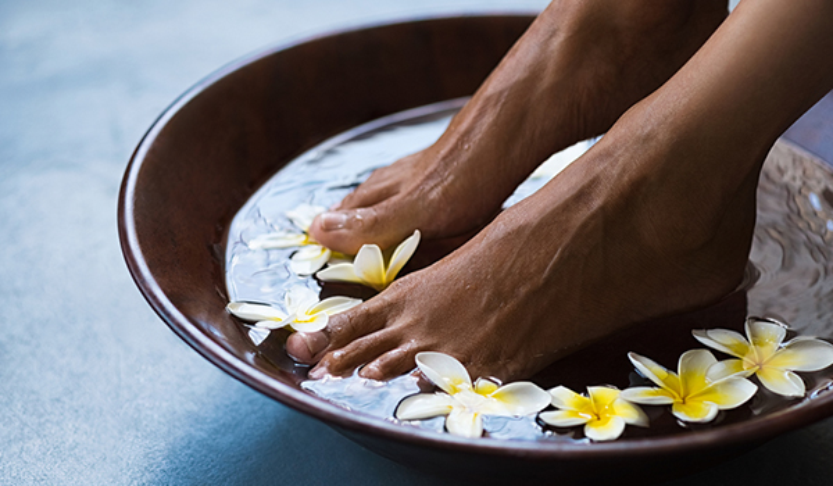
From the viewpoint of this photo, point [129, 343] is 740 mm away.
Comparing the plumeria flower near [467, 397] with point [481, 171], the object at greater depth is point [481, 171].
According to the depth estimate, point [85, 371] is 717 mm from the camera.
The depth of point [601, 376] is 605 mm.
